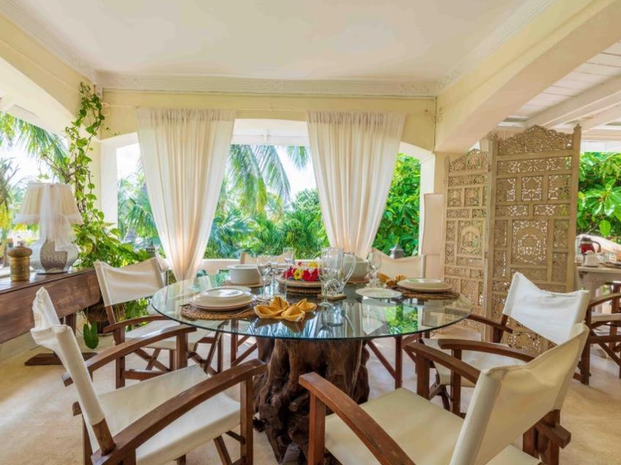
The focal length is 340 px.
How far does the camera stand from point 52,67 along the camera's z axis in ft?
9.45

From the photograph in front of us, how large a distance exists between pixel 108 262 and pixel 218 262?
1.39 meters

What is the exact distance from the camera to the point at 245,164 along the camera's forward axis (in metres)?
6.97

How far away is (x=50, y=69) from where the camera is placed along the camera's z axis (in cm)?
285

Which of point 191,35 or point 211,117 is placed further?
point 211,117

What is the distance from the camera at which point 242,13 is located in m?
2.51

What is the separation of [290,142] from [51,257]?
127 inches

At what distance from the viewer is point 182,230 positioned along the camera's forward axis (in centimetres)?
372

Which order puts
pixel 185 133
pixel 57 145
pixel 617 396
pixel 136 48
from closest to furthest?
pixel 617 396 < pixel 136 48 < pixel 185 133 < pixel 57 145

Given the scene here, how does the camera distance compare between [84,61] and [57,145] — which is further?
[57,145]

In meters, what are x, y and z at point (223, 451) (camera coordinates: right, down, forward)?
(-0.35, 0.89, 1.36)

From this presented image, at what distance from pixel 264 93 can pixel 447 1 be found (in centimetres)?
195

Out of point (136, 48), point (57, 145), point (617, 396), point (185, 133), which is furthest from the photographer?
point (57, 145)

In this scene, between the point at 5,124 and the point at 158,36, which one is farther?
the point at 5,124

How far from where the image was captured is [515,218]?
2839 mm

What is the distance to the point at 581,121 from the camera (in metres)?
4.37

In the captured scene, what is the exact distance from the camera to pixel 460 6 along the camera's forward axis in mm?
2473

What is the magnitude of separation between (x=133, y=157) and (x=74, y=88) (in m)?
5.15

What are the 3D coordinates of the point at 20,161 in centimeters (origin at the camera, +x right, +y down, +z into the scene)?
(-257, -63, 290)

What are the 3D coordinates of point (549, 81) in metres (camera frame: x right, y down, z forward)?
(1.85, -1.17, 2.77)

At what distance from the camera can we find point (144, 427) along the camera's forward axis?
0.89 meters

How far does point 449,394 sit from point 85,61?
13.7 feet

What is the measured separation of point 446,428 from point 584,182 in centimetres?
620
